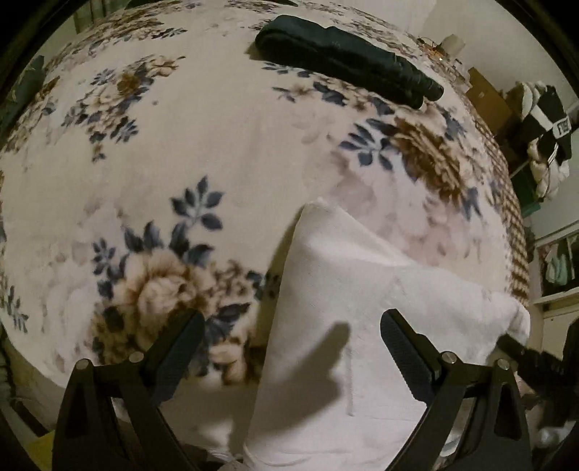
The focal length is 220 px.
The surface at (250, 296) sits 0.206 m from the camera.
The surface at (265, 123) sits 0.220 m from the camera.
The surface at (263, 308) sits 0.206 m from the camera.
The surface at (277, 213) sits 0.214 m from the camera.
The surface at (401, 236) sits 0.229 m from the camera.
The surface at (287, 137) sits 0.226 m from the camera.
